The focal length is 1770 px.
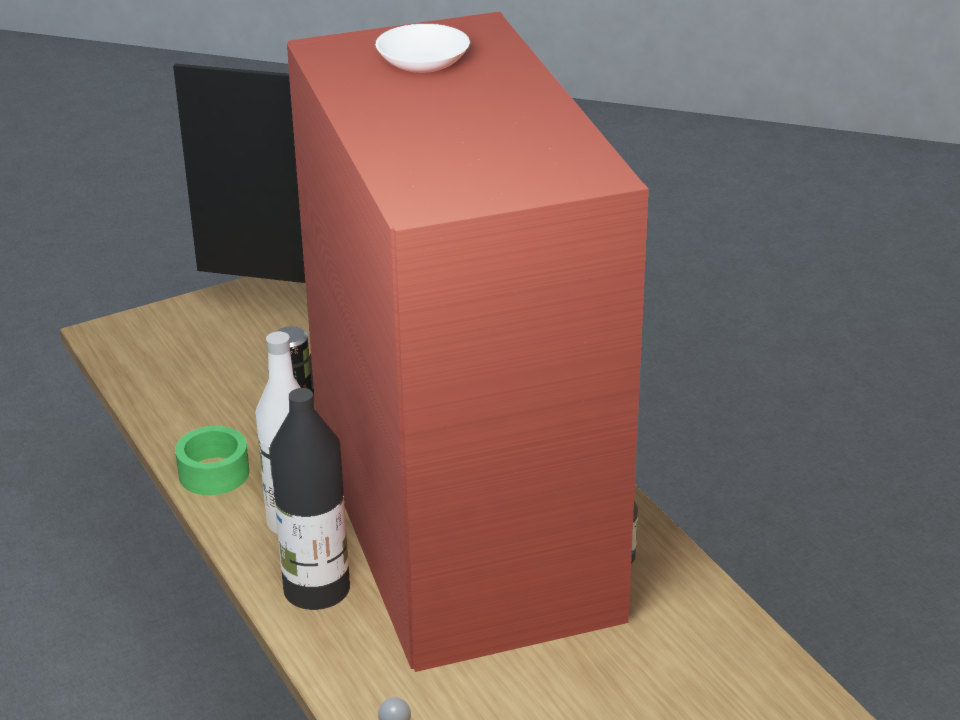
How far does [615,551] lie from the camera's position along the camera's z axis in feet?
7.227

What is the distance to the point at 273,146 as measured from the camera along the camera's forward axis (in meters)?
2.576

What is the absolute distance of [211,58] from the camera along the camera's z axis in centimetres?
582.7

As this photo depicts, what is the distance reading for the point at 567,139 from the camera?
202.6 centimetres

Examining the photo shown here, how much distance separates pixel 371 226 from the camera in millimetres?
1954

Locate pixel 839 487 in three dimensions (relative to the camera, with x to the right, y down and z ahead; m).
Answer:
(0.791, 0.281, 3.903)

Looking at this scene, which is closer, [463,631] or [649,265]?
[463,631]

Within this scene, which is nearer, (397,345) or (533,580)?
(397,345)

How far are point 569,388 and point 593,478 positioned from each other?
14.3cm

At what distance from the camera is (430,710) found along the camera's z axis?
2.153 metres

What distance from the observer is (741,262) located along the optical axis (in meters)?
4.706

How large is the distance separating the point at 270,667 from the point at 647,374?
1285 mm

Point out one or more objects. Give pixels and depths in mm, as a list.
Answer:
- bowl (422, 47): 2228 mm

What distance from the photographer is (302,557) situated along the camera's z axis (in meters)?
2.257

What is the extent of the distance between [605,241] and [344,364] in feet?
1.558

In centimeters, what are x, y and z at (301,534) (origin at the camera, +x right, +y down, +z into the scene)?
(-22.5, 22.0, 223.6)

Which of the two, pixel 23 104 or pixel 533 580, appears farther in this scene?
pixel 23 104

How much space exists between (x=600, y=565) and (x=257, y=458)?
0.612 metres
